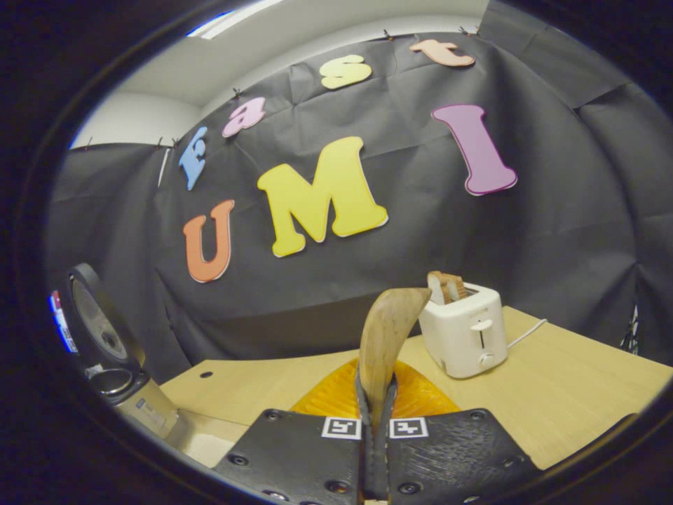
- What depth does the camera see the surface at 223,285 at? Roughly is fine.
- about 77 centimetres
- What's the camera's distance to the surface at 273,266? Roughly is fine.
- about 70 centimetres
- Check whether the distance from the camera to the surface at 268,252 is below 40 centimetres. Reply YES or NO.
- NO
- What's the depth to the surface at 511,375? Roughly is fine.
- about 24 centimetres
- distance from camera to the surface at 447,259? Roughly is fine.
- about 52 centimetres
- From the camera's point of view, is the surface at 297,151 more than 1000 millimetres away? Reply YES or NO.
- NO
